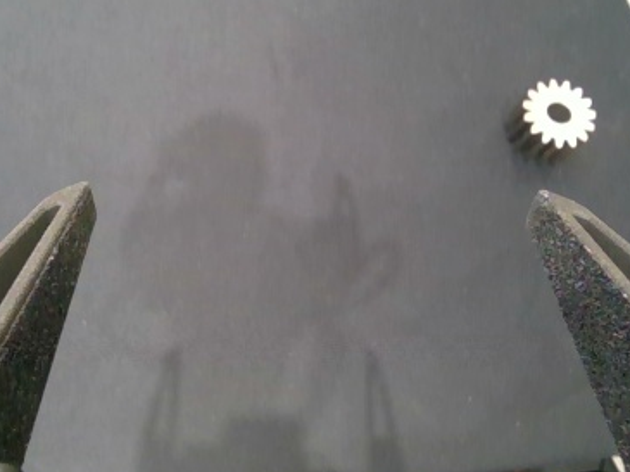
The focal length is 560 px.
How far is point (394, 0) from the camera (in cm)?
37.0
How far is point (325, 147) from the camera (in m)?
0.339
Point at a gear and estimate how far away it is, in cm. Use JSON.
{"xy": [551, 127], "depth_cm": 31.9}
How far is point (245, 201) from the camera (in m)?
0.328
